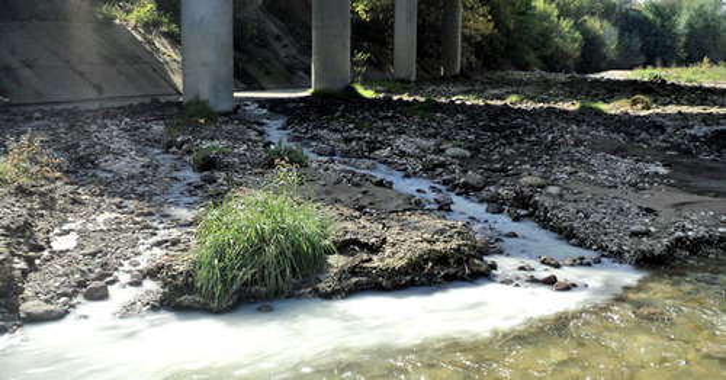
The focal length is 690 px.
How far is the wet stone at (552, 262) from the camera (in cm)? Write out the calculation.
Edge pixels: (539, 258), (562, 265)
Physical size: about 27.5 cm
Size in pixels = sqrt((562 - 539)^2 + (265 - 258)^2) = 24 px
Distance from the camera = focal length * physical size / size in pixels = 690 * 27.5 / 24 = 790.6 cm
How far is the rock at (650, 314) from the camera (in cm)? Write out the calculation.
Edge pixels: (634, 312), (667, 317)
Physical size: about 31.3 cm
Size in pixels = sqrt((667 - 634)^2 + (317 - 312)^2) = 33 px
Distance from the camera = focal length * physical size / size in pixels = 690 * 31.3 / 33 = 654.5 cm
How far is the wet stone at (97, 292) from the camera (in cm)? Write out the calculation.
Edge pixels: (83, 291), (109, 291)
Physical size: about 25.3 cm
Size in pixels = 109 - 83 = 26 px
Distance from the camera = focal length * physical size / size in pixels = 690 * 25.3 / 26 = 671.4 cm
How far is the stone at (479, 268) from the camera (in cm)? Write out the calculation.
Edge pixels: (467, 267), (491, 268)
Physical size: about 26.4 cm
Size in pixels = sqrt((491 - 467)^2 + (268 - 267)^2) = 24 px
Distance from the camera = focal length * physical size / size in pixels = 690 * 26.4 / 24 = 759.0 cm
